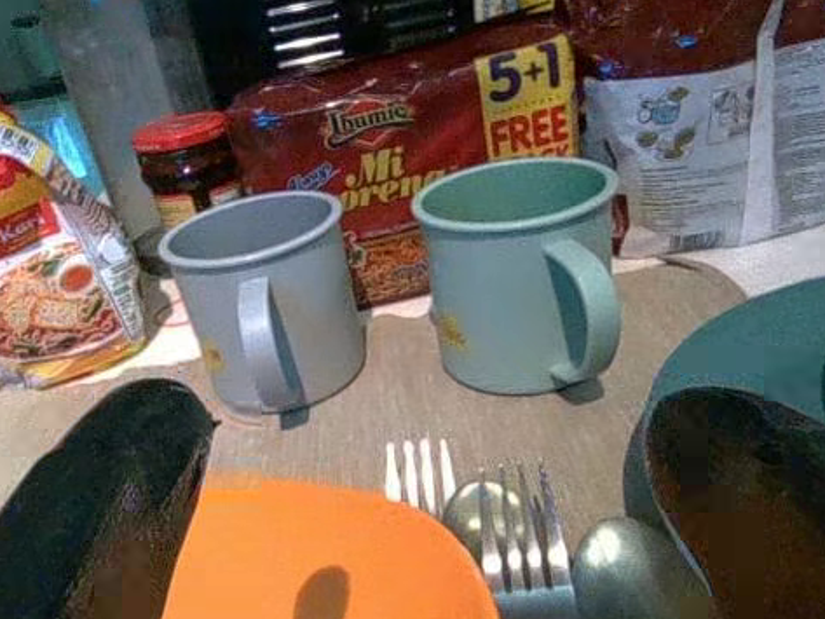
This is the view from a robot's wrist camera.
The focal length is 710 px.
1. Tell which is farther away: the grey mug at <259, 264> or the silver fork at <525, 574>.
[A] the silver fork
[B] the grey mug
[B]
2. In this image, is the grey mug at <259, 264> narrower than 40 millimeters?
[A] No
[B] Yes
[A]
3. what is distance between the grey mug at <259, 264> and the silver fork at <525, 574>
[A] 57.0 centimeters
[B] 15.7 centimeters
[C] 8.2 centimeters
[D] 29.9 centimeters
[B]
